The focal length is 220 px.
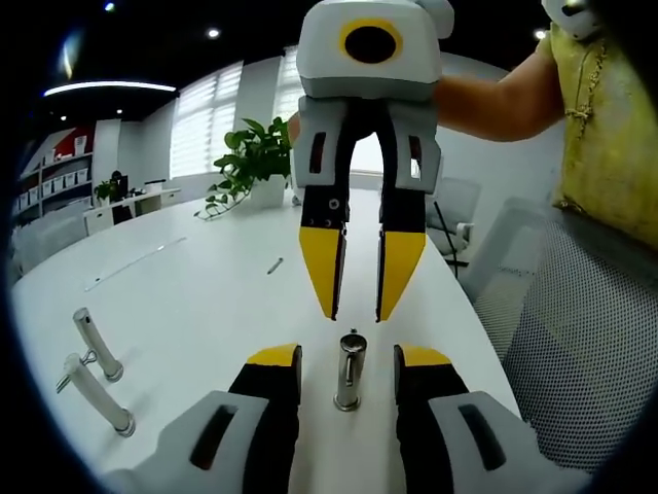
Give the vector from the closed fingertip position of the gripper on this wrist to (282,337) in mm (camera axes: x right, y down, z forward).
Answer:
(-60, 20, 66)

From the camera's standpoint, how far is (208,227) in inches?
19.88

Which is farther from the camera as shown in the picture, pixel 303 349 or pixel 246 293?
pixel 246 293

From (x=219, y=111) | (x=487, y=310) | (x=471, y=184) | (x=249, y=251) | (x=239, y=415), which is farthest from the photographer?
(x=219, y=111)

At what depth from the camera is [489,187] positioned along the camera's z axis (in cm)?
193.0

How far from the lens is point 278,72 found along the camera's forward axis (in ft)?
6.535

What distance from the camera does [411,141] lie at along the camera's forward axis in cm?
10.5

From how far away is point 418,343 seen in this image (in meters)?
0.182

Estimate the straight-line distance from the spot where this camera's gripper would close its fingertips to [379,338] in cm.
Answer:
8.3

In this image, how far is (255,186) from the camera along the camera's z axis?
0.706 meters

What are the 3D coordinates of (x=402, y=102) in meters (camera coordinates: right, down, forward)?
(0.034, -0.088, 0.103)

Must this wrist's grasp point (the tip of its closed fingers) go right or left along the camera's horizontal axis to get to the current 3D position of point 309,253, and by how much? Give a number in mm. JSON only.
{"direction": "left", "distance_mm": 20}

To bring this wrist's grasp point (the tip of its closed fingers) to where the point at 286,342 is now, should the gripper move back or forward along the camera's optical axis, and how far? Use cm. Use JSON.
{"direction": "forward", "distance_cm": 6.0}

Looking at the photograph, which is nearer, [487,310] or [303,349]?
[303,349]

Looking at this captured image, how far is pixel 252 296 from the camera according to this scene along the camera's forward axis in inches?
9.35

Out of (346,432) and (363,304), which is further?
(363,304)

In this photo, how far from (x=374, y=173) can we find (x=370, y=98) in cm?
227.0

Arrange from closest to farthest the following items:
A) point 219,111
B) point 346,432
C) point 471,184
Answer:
point 346,432
point 471,184
point 219,111

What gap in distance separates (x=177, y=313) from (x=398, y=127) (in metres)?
0.269

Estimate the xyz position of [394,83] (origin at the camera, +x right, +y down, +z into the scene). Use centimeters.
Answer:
(2.7, -8.9, 8.9)

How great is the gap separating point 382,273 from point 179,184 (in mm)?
4194

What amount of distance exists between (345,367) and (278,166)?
0.729m

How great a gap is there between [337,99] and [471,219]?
1.723 meters

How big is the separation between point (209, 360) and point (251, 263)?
197 mm

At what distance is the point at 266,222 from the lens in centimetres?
57.4

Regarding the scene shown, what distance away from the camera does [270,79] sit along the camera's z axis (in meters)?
2.042

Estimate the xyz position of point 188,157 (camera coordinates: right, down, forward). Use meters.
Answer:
(-2.625, -1.565, 2.709)
